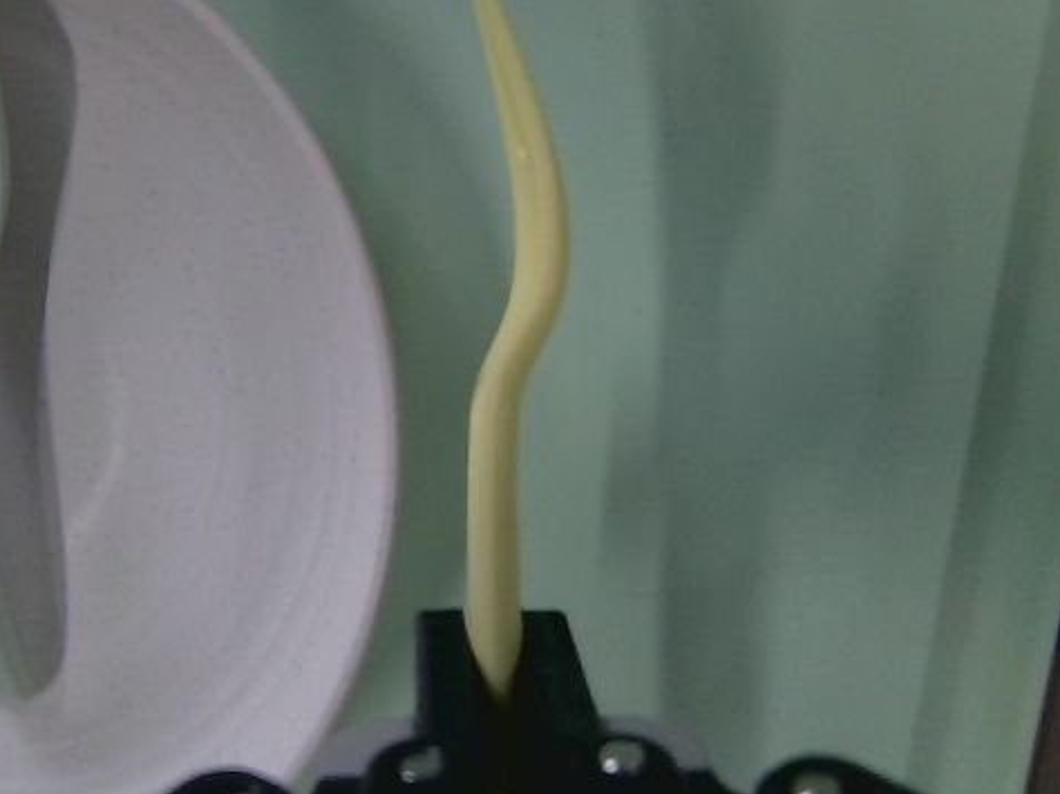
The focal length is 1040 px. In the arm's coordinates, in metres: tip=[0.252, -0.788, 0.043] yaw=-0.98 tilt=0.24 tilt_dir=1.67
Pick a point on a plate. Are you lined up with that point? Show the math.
Plate: pixel (188, 314)
Where the gripper would land: (520, 610)
Offset right in the picture ≈ -0.063 m
Offset up in the picture ≈ 0.058 m
Picture right, in the arm's axes = (cos(yaw), sin(yaw)) = (cos(-0.98), sin(-0.98)) = (0.557, -0.830)
Picture up, in the arm's axes = (-sin(yaw), cos(yaw)) = (0.830, 0.557)
Move = offset right × picture right + offset up × picture up = -0.063 × (0.557, -0.830) + 0.058 × (0.830, 0.557) = (0.013, 0.085) m
New position = tip + move = (0.252, -0.788) + (0.013, 0.085) = (0.265, -0.703) m
Distance to move = √(0.013² + 0.085²) = 0.086 m
Lined up (within 0.02 m)? 0.086 ≥ 0.02, so no
